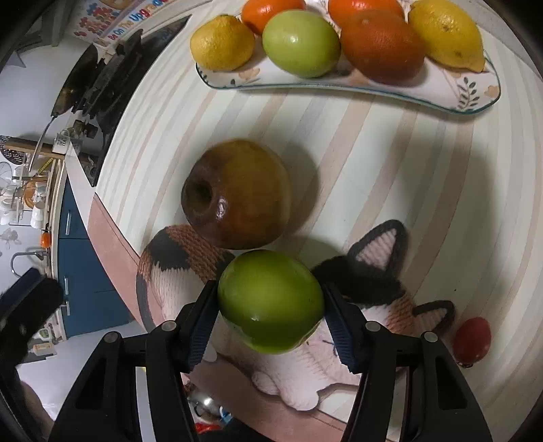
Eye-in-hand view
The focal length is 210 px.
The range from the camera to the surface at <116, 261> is 24 cm.
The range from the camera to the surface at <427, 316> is 10 cm.
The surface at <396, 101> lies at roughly 11 cm from the camera.
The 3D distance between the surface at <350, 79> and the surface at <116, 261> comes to 34 cm.
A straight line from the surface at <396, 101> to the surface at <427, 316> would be 15 cm long.
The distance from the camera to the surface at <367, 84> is 11 cm.
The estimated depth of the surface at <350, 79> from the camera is 11 cm.
